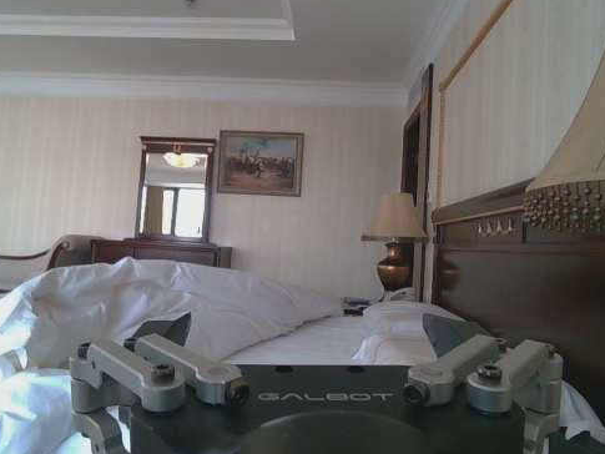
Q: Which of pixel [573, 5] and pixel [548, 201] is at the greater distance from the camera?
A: Probably pixel [573, 5].
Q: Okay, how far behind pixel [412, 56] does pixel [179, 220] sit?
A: Something like 0.69 metres.
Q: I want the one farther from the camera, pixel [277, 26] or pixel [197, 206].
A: My answer is pixel [197, 206].
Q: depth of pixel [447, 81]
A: Looks like 2.86 metres.
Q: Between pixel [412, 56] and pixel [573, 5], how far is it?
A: Around 2.57 metres, point to point.
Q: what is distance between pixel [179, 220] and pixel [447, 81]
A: My estimate is 2.75 metres.
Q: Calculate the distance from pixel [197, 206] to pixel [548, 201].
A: They're about 4.14 metres apart.
